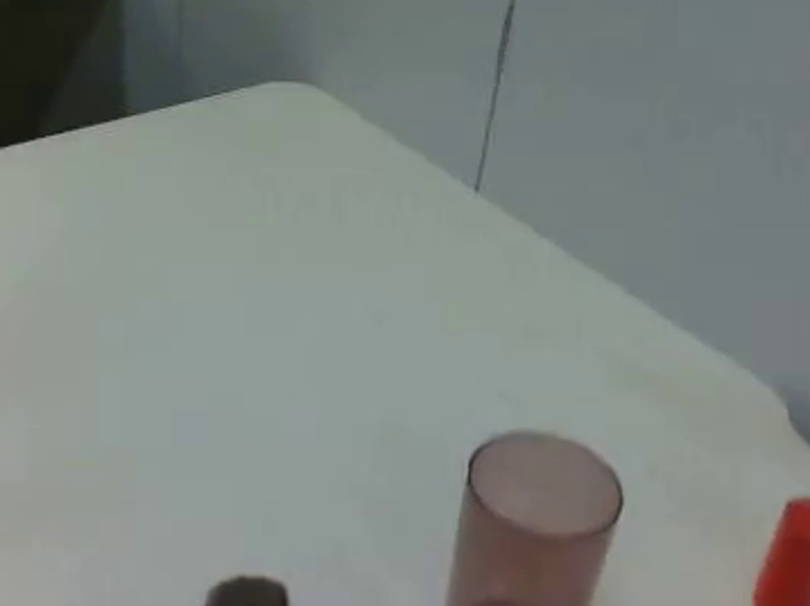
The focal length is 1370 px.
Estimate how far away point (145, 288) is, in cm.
88.3
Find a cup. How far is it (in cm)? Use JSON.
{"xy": [537, 546], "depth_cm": 58.5}
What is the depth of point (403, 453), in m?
0.770
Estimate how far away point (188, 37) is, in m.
1.306
